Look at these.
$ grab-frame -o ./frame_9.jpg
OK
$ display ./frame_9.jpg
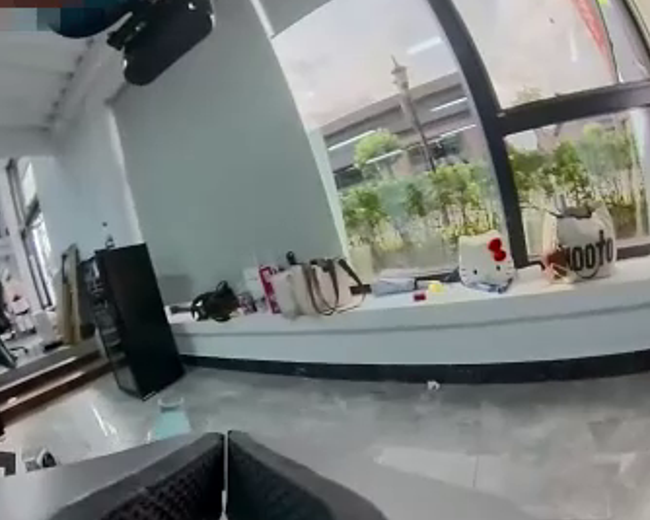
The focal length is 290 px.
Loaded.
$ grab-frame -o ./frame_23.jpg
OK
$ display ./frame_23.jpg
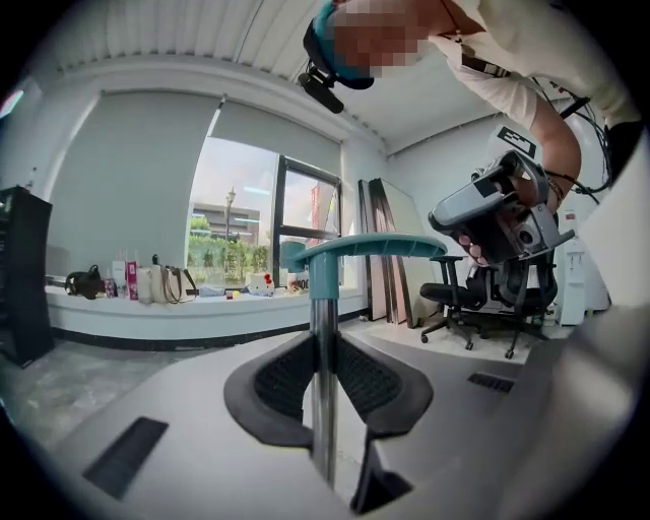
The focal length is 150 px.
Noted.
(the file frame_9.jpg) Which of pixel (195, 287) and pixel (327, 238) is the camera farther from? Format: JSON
{"answer": "pixel (195, 287)"}
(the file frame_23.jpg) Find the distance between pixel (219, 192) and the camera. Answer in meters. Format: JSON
{"answer_m": 1.34}
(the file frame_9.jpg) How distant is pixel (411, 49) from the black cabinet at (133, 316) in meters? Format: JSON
{"answer_m": 2.39}
